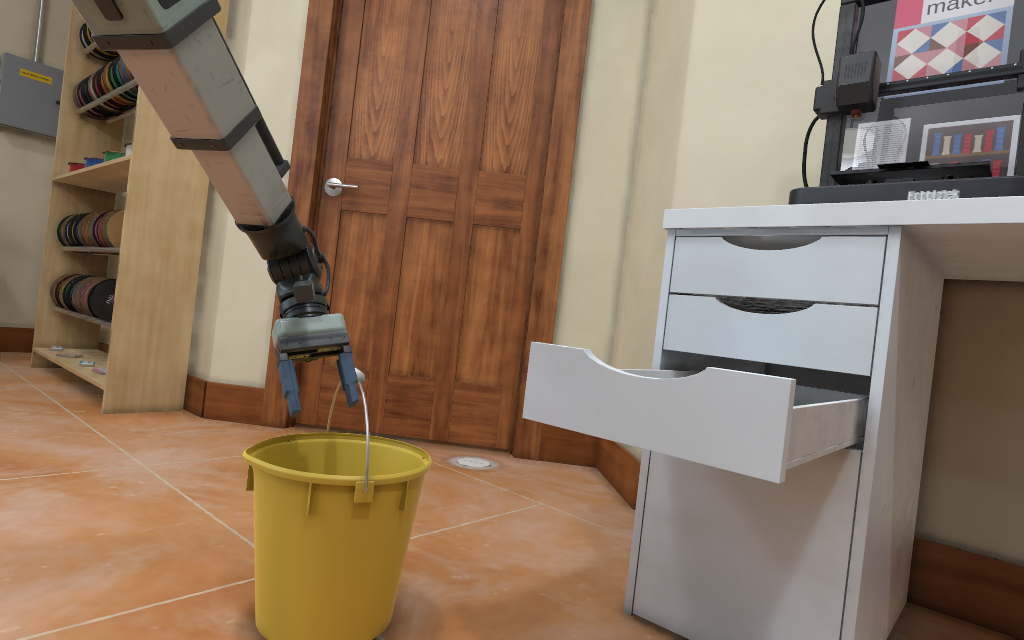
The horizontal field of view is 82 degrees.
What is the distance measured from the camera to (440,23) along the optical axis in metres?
2.274

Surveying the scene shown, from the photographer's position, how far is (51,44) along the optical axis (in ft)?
11.015

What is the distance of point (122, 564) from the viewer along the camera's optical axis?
3.423 ft

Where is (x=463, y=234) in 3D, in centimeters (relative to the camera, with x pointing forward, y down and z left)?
(225.6, -32.5, 18.4)

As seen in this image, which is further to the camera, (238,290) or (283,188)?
(238,290)

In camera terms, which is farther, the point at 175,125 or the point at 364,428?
the point at 364,428

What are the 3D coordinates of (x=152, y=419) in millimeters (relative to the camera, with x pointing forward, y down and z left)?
(2135, 358, 1292)

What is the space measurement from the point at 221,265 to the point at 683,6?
185.2 centimetres

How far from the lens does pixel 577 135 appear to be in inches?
86.56

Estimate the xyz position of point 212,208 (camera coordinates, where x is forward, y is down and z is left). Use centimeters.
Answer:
(235.6, -44.2, 118.8)

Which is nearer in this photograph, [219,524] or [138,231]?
[219,524]

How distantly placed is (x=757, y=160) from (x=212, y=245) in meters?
1.980

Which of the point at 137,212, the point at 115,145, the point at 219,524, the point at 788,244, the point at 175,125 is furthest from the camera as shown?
the point at 115,145

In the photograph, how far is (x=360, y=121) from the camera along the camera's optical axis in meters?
2.287

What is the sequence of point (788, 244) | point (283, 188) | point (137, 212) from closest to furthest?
1. point (283, 188)
2. point (788, 244)
3. point (137, 212)

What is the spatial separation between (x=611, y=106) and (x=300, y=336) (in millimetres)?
1721

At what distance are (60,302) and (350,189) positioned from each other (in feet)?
5.524

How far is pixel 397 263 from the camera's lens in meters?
2.267

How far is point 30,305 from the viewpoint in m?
3.389

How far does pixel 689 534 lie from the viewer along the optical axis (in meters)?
1.008

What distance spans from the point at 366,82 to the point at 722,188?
4.679 feet

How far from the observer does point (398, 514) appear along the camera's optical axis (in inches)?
34.80

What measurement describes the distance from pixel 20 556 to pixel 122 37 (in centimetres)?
93.8
